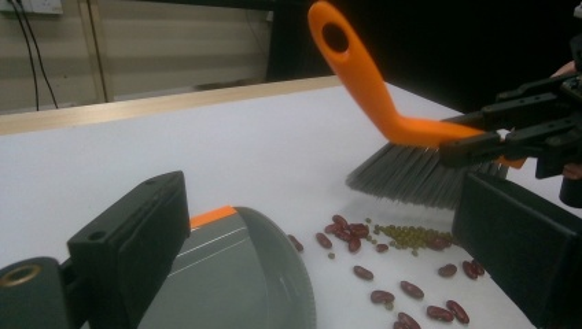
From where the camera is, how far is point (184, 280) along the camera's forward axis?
189mm

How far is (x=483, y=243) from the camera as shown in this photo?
7.7 centimetres

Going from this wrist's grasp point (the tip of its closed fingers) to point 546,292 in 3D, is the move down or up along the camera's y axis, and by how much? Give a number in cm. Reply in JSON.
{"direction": "down", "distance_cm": 2.0}

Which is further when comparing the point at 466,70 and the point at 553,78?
the point at 466,70

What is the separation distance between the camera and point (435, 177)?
0.265 meters

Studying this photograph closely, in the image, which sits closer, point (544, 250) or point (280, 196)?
point (544, 250)

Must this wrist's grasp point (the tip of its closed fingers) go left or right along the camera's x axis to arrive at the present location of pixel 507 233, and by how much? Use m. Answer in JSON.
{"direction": "right", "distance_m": 0.041}

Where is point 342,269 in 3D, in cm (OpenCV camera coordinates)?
(3.9, 7.8, 22.0)

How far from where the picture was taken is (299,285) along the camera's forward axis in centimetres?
17.8

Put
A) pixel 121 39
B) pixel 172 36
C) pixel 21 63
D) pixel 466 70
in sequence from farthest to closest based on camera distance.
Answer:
pixel 172 36, pixel 121 39, pixel 21 63, pixel 466 70

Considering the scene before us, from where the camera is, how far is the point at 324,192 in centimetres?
29.5

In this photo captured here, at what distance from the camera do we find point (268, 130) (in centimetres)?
38.8

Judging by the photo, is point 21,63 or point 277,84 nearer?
point 277,84

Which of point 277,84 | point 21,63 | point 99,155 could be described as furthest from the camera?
point 21,63

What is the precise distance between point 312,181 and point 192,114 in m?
0.193

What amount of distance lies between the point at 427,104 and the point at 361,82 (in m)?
0.451

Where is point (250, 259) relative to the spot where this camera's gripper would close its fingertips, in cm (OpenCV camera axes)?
(-3.9, 6.1, 9.8)

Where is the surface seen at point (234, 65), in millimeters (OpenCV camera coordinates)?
(-318, -562, 1684)

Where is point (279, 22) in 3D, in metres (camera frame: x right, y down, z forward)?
(-0.054, -0.721, 1.506)

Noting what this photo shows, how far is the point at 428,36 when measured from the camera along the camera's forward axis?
3.113 feet

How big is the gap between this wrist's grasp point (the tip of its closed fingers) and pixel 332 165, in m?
0.232

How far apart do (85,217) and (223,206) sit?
0.335ft

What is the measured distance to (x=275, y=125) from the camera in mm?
404

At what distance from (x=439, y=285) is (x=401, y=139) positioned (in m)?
0.114

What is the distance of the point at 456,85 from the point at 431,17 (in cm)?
24.1

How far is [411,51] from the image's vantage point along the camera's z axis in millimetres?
1014

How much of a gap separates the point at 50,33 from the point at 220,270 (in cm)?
134.5
